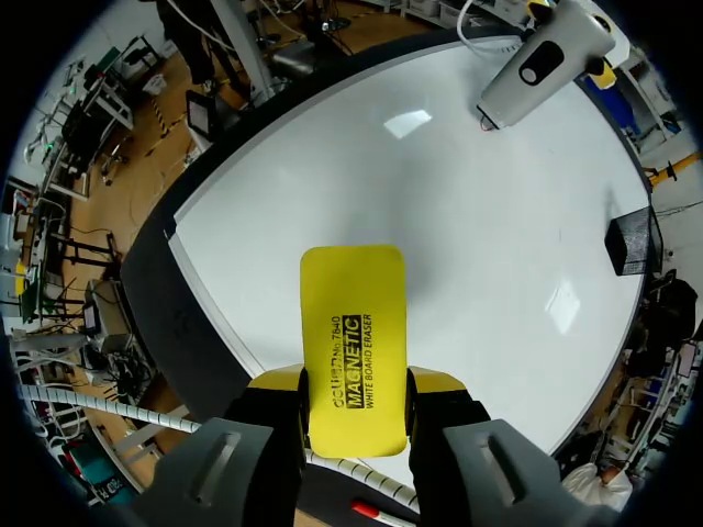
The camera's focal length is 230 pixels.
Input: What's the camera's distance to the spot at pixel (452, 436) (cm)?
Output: That's 4.8 centimeters.
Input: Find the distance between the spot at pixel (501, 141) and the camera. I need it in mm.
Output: Roughly 206 millimeters from the viewpoint.
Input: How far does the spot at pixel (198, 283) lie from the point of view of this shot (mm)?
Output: Looks like 198 millimeters.
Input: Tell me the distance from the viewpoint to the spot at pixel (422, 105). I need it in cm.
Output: The camera is 21.1 centimeters from the spot at pixel (422, 105).
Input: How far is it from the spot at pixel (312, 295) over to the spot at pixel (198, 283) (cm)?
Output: The distance is about 17.8 centimeters.
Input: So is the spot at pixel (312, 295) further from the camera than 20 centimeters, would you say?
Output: nope
